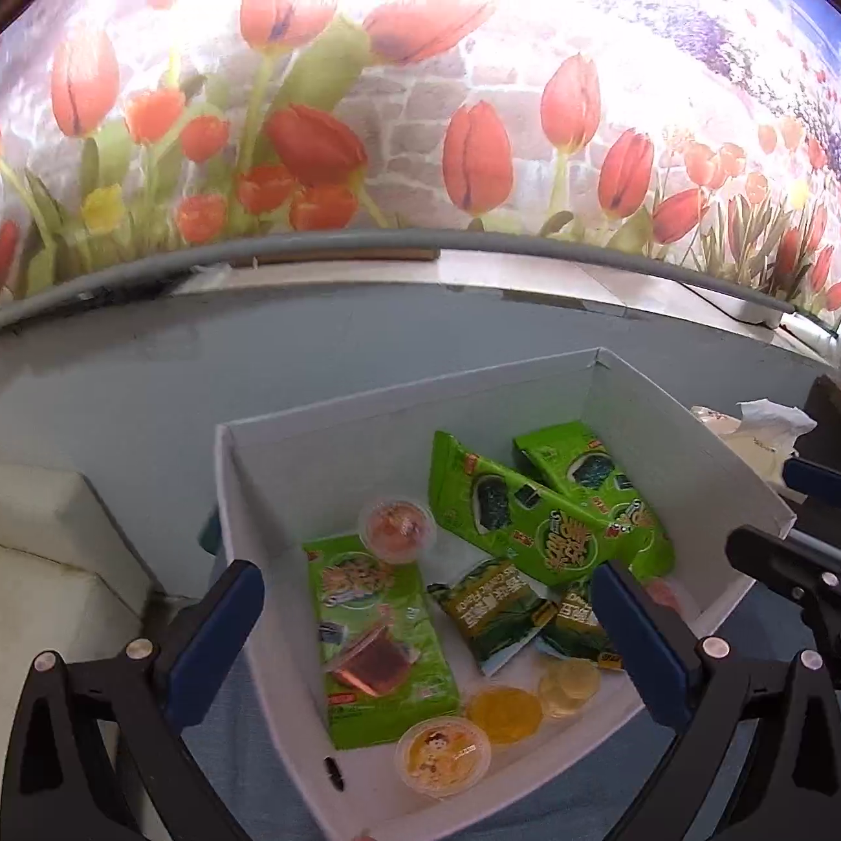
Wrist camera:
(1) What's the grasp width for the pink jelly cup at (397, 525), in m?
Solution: 0.046
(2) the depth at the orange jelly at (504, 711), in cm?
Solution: 18.4
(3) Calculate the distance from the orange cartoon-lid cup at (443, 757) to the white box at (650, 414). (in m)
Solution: 0.263
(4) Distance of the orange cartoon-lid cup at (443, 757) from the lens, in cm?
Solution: 15.4
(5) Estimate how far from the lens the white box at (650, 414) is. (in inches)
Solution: 10.4
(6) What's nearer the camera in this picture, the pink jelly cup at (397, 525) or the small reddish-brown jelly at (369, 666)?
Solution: small reddish-brown jelly
